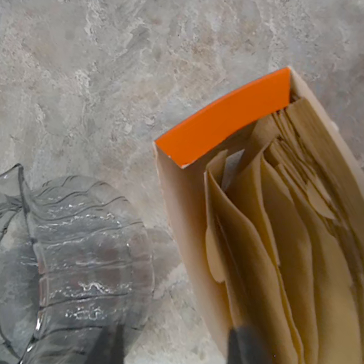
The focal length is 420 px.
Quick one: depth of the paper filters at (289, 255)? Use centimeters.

Estimated at 16 cm.

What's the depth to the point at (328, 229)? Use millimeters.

Around 159 mm.

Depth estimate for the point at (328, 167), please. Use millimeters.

Looks like 152 mm.

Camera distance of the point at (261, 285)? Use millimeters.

167 mm or so.

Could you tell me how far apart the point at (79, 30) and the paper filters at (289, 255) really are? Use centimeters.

The distance is about 22 cm.

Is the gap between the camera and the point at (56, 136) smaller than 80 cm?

yes

